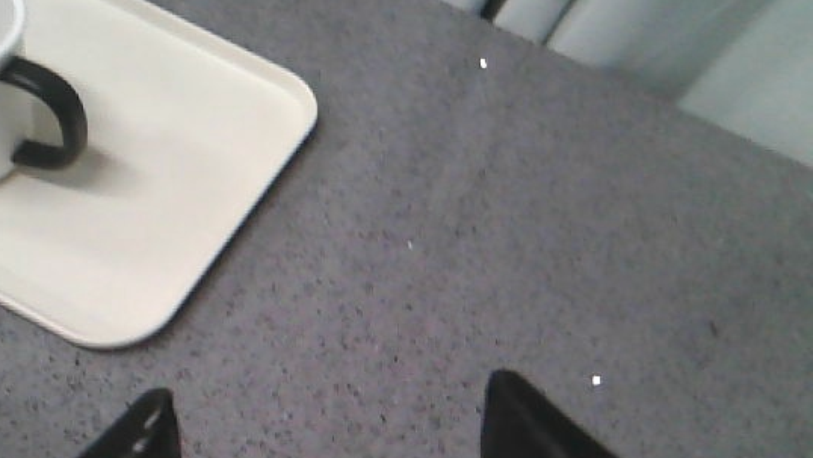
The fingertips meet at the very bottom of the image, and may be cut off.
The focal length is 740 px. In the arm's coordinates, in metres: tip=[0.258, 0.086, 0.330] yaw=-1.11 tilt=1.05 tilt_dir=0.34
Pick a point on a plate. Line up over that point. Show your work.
Plate: pixel (180, 176)
Spot straight below the gripper: below the picture
Error right in the picture ~ -0.048 m
Error up in the picture ~ 0.236 m
Picture right, in the arm's axes = (cos(yaw), sin(yaw)) = (cos(-1.11), sin(-1.11)) = (0.445, -0.896)
Picture up, in the arm's axes = (-sin(yaw), cos(yaw)) = (0.896, 0.445)
Move = error right * picture right + error up * picture up = -0.048 * (0.445, -0.896) + 0.236 * (0.896, 0.445) = (0.190, 0.148) m
Goal = tip + move = (0.258, 0.086) + (0.190, 0.148) = (0.448, 0.234) m
Length of the move = sqrt(0.190**2 + 0.148**2) = 0.241 m
Lined up before moving (within 0.02 m)? 0.241 >= 0.02, so no
